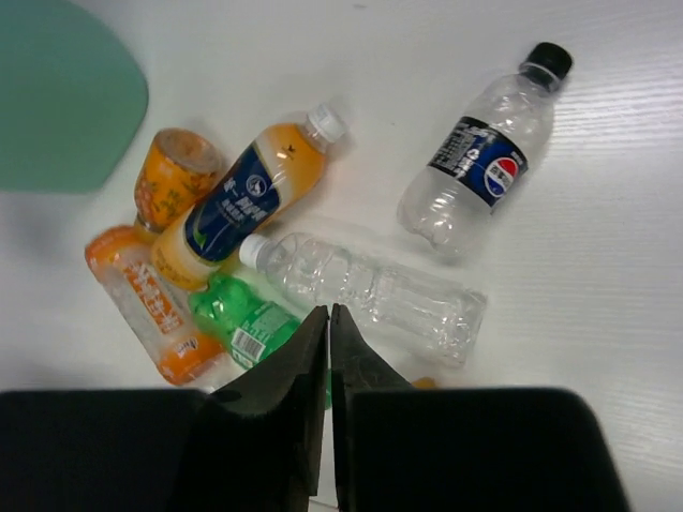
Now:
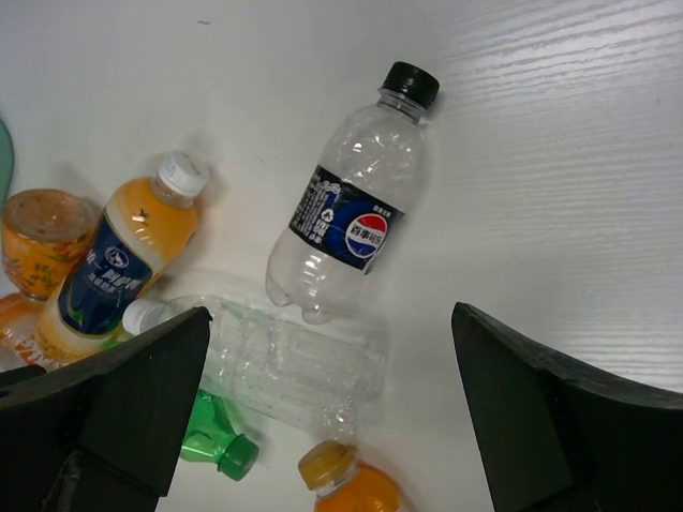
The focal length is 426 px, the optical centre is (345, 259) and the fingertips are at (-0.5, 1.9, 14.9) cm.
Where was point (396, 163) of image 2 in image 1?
[533, 119]
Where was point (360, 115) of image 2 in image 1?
[507, 79]
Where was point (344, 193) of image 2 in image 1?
[490, 137]
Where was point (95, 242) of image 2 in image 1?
[235, 173]
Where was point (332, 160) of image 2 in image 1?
[481, 111]
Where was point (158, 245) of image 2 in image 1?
[290, 182]
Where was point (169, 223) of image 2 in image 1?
[308, 162]
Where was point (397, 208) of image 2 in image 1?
[526, 158]
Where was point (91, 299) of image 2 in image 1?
[218, 224]
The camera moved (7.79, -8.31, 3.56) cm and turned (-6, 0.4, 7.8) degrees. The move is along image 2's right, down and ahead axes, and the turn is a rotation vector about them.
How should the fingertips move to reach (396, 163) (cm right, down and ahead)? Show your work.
Same point in image 1: (533, 119)
Lens distortion: small
With the camera's turn undone = (533, 119) rotated by (6, -0.4, -7.8) degrees = (513, 43)
Disparity in y = 43 - 163 = -120 px
Pixels from centre = 43 - 259 = -216 px
Depth = (focal length · move down - pixels from centre · move ahead) / disparity = (426 · (-8.31) - (-216) · 3.56) / (-120) = (-3540.06 - (-768.96)) / (-120) = -2771.1 / (-120) = 23.1 cm
Right of the camera = (x - centre x) · depth / focal length = (396 - 345) · 23.1 / 426 = 2.8 cm
Down from the camera = (y - centre y) · depth / focal length = (163 - 259) · 23.1 / 426 = -5.2 cm
From the fingertips = (right, down, depth) - fingertips = (2.8, -5.2, 23.1) - (-0.5, 1.9, 14.9) = (3.3, -7.1, 8.2) cm
Between the fingers? no
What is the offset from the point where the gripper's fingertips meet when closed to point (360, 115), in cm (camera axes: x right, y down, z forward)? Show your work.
Same point in image 1: (507, 79)
Lens distortion: small
With the camera's turn undone = (507, 79) rotated by (6, -0.4, -7.8) degrees = (482, 3)
Disparity in x = 482 - 360 = 122 px
Pixels from centre = 482 - 345 = 137 px
Depth = (focal length · move right - pixels from centre · move ahead) / disparity = (426 · 7.79 - 137 · 3.56) / 122 = (3318.54 - 487.72) / 122 = 2830.82 / 122 = 23.2 cm
Right of the camera = (x - centre x) · depth / focal length = (360 - 345) · 23.2 / 426 = 0.8 cm
Down from the camera = (y - centre y) · depth / focal length = (115 - 259) · 23.2 / 426 = -7.8 cm
From the fingertips = (right, down, depth) - fingertips = (0.8, -7.8, 23.2) - (-0.5, 1.9, 14.9) = (1.3, -9.7, 8.3) cm
Between the fingers? no
